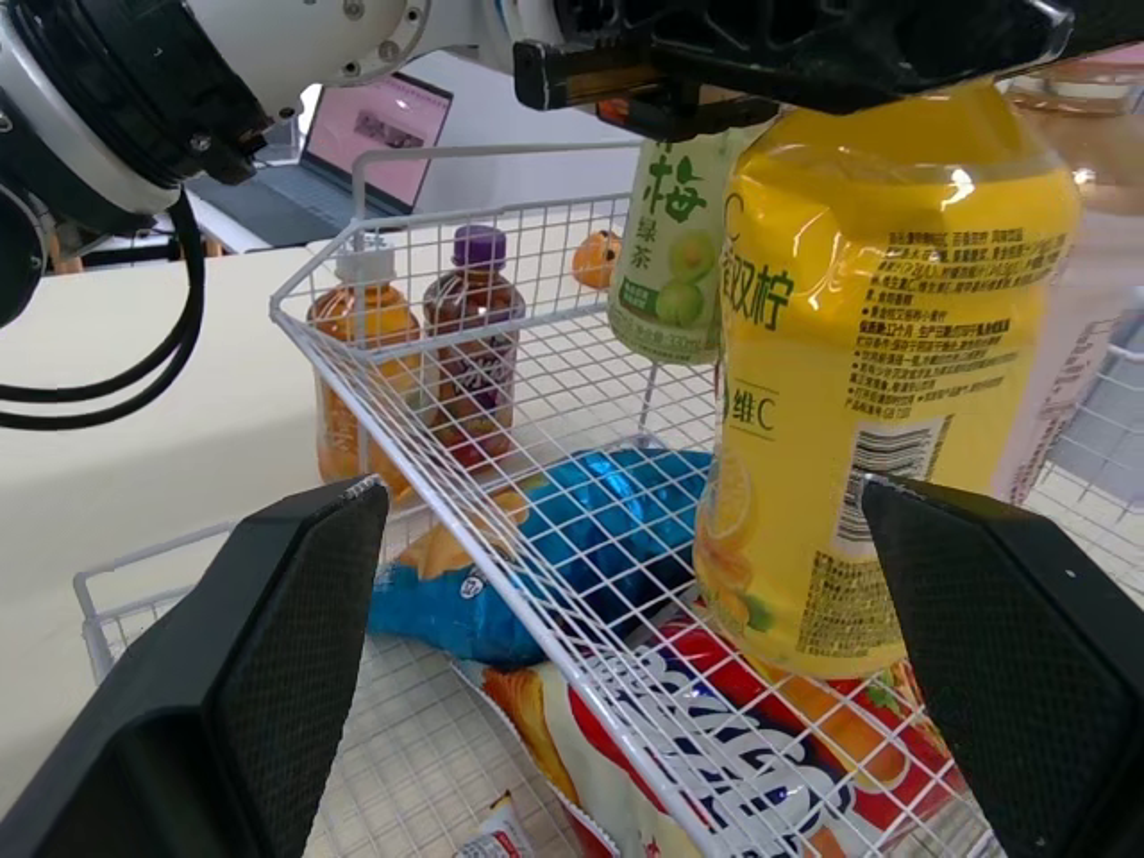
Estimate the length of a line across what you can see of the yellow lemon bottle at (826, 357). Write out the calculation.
Physical size ≈ 6.3 cm
Edges: (723, 324), (1014, 417)
Size in pixels = sqrt((1014 - 723)^2 + (417 - 324)^2) = 305 px
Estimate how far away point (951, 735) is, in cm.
8.1
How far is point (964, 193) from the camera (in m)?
0.118
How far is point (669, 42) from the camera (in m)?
0.118
